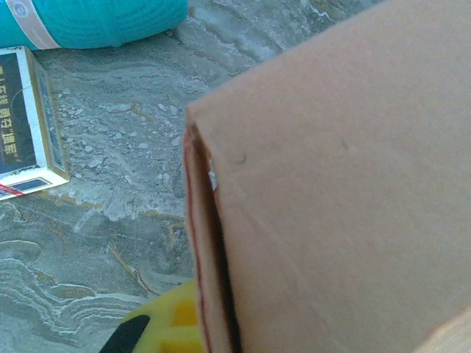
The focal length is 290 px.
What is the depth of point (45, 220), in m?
0.12
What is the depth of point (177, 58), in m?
0.15
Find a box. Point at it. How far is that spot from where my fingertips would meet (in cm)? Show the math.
Where the fingertips would meet: at (243, 285), depth ≈ 9.3 cm
Box: at (33, 165), depth ≈ 11.0 cm
Forward = object depth - fingertip depth = 11.0 - 9.3 = 1.7 cm
Right of the fingertips ≈ -8.0 cm
Down from the fingertips ≈ -3.9 cm
Straight-line distance = sqrt(forward^2 + right^2 + down^2) = sqrt(1.7^2 + (-8.0)^2 + (-3.9)^2) = 9.1 cm
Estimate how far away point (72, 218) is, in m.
0.12
